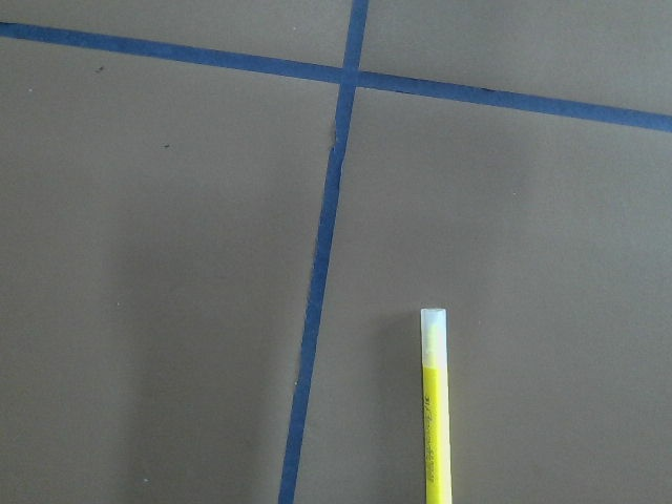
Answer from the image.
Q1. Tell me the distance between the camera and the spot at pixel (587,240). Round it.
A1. The camera is separated from the spot at pixel (587,240) by 31 centimeters.

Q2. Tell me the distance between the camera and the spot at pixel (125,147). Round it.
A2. The camera is separated from the spot at pixel (125,147) by 31 centimeters.

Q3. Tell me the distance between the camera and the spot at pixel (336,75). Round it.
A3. The camera is separated from the spot at pixel (336,75) by 31 centimeters.

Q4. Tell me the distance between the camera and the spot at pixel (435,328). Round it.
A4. The camera is separated from the spot at pixel (435,328) by 31 centimeters.

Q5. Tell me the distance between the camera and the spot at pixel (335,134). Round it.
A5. The camera is separated from the spot at pixel (335,134) by 31 centimeters.

